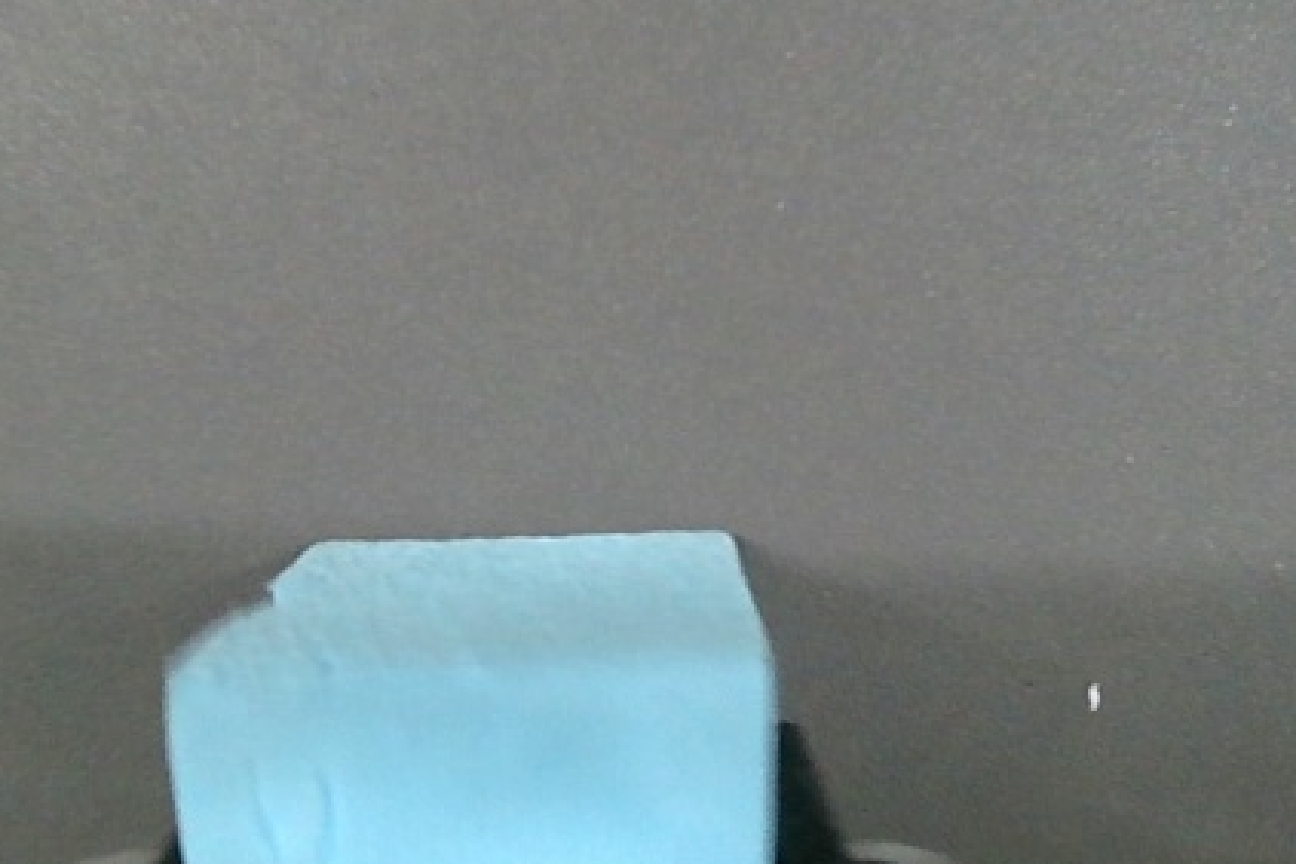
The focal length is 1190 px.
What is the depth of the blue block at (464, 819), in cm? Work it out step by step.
True size ~ 5.8 cm
Edges: (179, 819), (773, 819)
Size in the image = 773 - 179 = 594 px
Distance = focal length * true size / size in the image = 1190 * 5.8 / 594 = 11.6 cm
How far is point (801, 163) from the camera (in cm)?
16.9
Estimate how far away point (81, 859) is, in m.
0.177
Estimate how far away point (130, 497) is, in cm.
17.5
